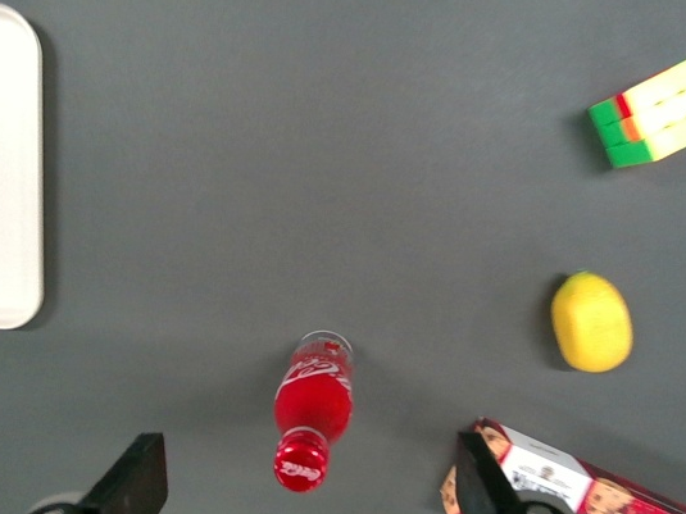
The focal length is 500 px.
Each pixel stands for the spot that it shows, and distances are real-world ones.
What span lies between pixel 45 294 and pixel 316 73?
302 millimetres

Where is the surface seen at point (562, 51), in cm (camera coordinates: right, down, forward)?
(18.0, -16.9, 41.1)

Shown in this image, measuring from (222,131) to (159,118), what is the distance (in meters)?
0.054

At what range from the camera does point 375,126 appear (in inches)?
16.35

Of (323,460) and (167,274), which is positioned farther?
(167,274)

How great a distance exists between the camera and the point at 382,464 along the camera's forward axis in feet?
1.456

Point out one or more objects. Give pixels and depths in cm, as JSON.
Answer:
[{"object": "coke bottle", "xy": [314, 406], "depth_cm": 30.4}]

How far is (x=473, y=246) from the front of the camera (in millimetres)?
425

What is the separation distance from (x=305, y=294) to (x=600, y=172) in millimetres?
271

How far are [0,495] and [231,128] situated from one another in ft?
1.313

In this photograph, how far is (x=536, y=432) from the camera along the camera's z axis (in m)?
0.442

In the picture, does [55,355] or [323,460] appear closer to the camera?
[323,460]

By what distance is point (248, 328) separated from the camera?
431 millimetres

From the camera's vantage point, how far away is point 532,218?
1.388 feet

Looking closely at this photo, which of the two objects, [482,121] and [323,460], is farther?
[482,121]

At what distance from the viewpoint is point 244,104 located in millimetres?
413

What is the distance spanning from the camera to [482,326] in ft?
1.417

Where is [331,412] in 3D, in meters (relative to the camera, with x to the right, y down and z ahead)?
(-0.007, 0.097, 0.306)
